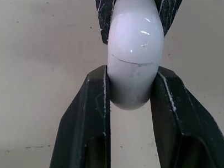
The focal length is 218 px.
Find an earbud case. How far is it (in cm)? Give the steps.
Pixel: (134, 58)
Edges: (107, 45), (162, 53)
Span in pixels = √((162 − 107)² + (53 − 45)²) = 56 px
Real span ≈ 1.9 cm
Distance from the camera = focal length × real span ÷ span in pixels = 218 × 1.9 ÷ 56 = 7.4 cm
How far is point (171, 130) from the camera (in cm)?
6.5
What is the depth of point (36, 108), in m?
0.135
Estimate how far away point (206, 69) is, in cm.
16.7
